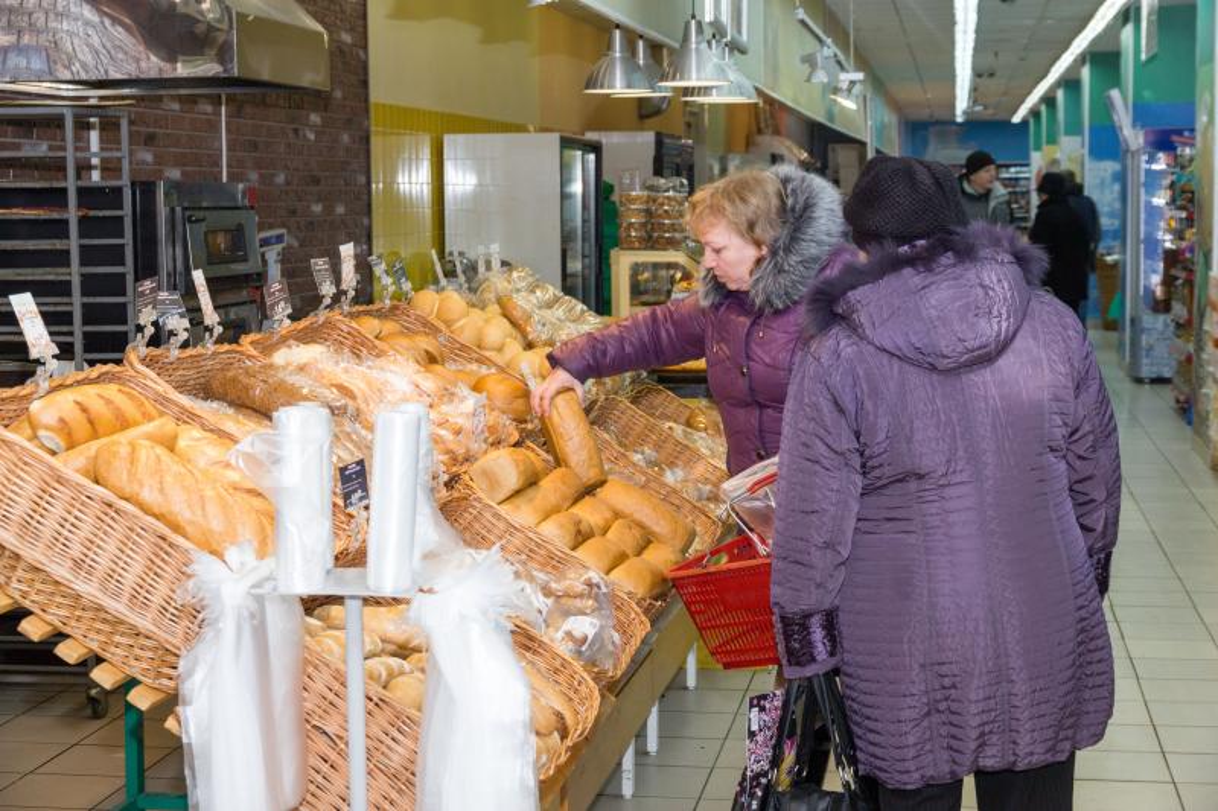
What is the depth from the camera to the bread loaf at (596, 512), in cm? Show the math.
Edges: (577, 501), (608, 529)
Actual span parallel to the image plane ≈ 11.5 cm
Apparent span = sqrt((608 - 577)^2 + (529 - 501)^2) = 42 px
Focal length ≈ 1570 px
Distance from the camera = focal length * actual span / apparent span = 1570 * 11.5 / 42 = 429.9 cm
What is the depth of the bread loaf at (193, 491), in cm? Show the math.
Edges: (96, 454), (272, 544)
Actual span parallel to the image plane ≈ 36.4 cm
Apparent span = sqrt((272 - 96)^2 + (544 - 454)^2) = 198 px
Distance from the camera = focal length * actual span / apparent span = 1570 * 36.4 / 198 = 288.6 cm
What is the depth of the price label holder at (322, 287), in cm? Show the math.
Edges: (318, 257), (327, 309)
Actual span parallel to the image plane ≈ 15.7 cm
Apparent span = sqrt((327 - 318)^2 + (309 - 257)^2) = 53 px
Distance from the camera = focal length * actual span / apparent span = 1570 * 15.7 / 53 = 465.1 cm
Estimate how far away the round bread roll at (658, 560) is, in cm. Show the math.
Edges: (648, 545), (675, 566)
Actual span parallel to the image plane ≈ 9.7 cm
Apparent span = sqrt((675 - 648)^2 + (566 - 545)^2) = 34 px
Distance from the camera = focal length * actual span / apparent span = 1570 * 9.7 / 34 = 447.9 cm
